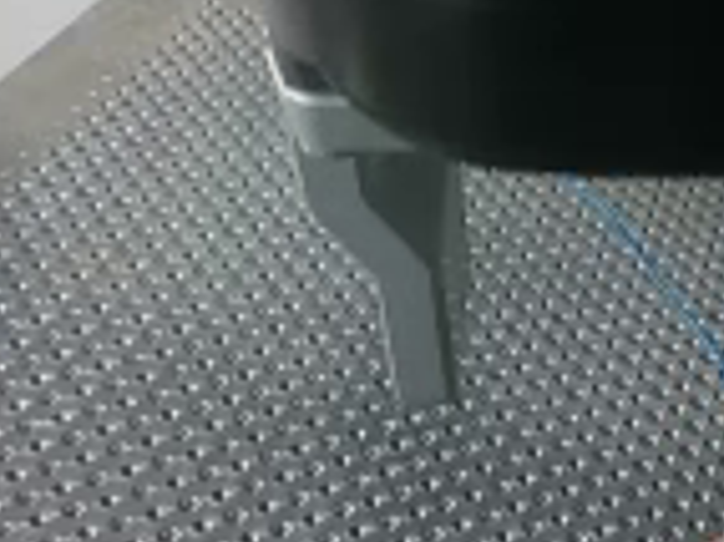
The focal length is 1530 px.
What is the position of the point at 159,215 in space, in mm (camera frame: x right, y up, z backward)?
(-105, 29, -839)

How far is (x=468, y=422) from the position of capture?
0.723 m

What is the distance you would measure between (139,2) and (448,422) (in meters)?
0.445

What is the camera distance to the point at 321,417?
0.716 metres

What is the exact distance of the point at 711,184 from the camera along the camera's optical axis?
933 mm

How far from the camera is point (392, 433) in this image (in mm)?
711

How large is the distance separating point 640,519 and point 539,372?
0.357ft

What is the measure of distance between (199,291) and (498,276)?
6.19 inches

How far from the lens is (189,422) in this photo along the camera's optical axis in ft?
2.314

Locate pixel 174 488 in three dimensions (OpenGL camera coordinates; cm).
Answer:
(-7.8, -9.2, -66.9)

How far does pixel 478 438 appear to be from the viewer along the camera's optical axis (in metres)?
0.714

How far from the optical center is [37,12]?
68.62 inches

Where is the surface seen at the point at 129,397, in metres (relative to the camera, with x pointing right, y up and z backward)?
(-0.103, -0.057, -0.715)

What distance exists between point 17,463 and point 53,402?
0.041 m

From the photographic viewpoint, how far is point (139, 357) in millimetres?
740

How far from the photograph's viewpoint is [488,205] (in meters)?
0.886
